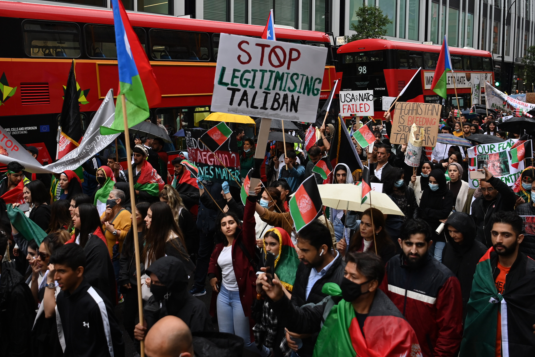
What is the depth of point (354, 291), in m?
2.317
